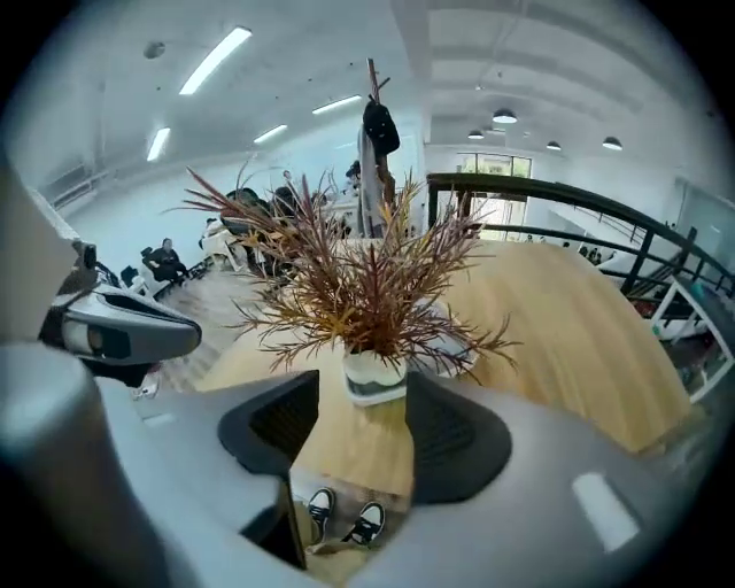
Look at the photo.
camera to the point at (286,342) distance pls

about 36.4 cm

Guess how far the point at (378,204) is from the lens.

about 101.2 cm

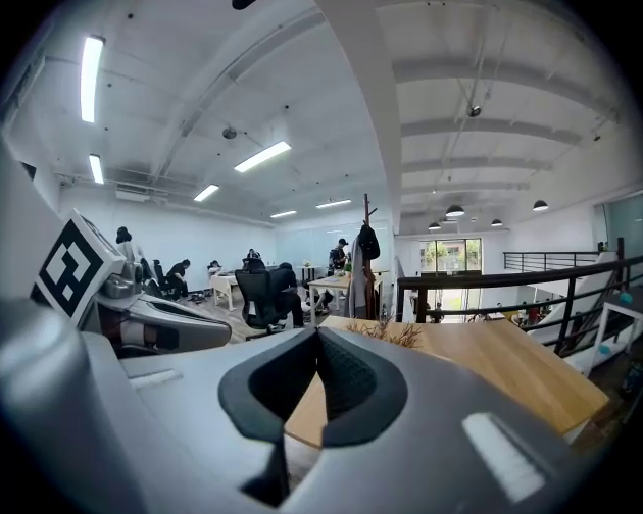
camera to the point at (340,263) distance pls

about 376.0 cm

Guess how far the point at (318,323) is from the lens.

about 251.1 cm

